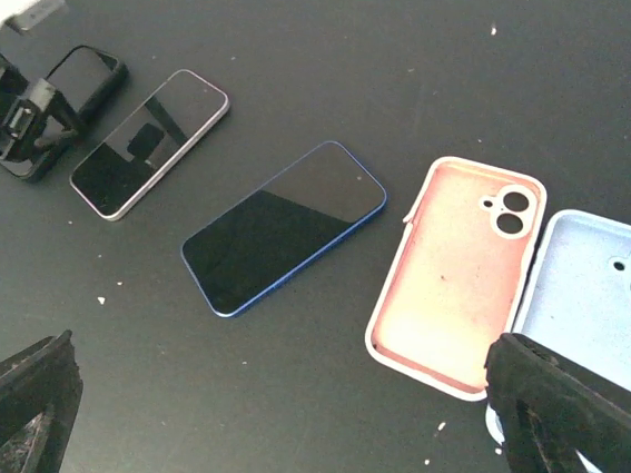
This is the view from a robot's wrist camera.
**Along the line the hand is pointing, how far ahead of the fingertips does the pale blue case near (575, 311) lie? Answer in a sentence.**
The approach-axis offset between the TCP and the pale blue case is 13.4 centimeters.

**What direction, left or right, puts the gripper in line with the pale blue case? Answer in a sentence.**
With respect to the fingers, the pale blue case is located on the right.

